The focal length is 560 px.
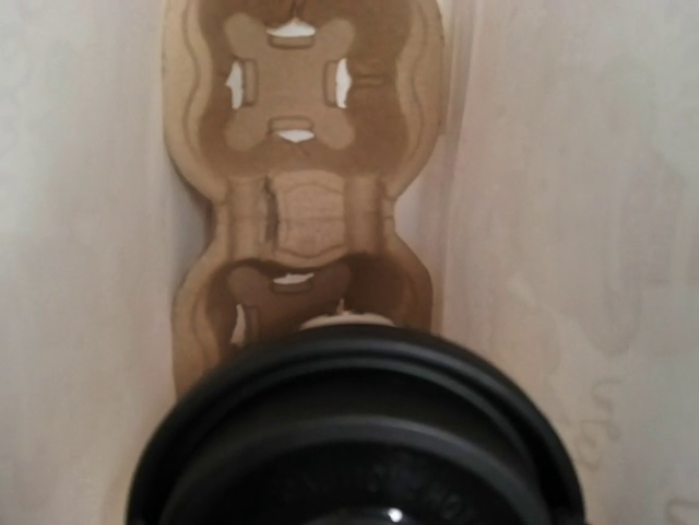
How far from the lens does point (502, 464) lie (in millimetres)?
80

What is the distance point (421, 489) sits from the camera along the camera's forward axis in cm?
8.0

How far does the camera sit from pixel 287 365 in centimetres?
8.8

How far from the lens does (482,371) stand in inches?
3.57

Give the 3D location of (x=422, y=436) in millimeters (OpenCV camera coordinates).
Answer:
(11, 25, 78)

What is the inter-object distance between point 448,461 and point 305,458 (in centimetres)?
2.1

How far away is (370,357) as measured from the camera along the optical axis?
0.090m

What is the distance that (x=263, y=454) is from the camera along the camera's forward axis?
77 mm

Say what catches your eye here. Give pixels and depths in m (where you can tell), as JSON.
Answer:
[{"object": "black-lidded paper cup", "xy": [362, 436], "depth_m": 0.078}, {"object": "brown cardboard carrier", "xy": [300, 142]}]

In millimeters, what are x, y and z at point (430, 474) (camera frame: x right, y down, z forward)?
(13, 31, 79)

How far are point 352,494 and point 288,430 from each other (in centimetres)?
1.4

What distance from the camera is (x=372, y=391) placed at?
85mm

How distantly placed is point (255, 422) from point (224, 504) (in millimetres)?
14

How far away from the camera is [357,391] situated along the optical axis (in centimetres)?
8.5
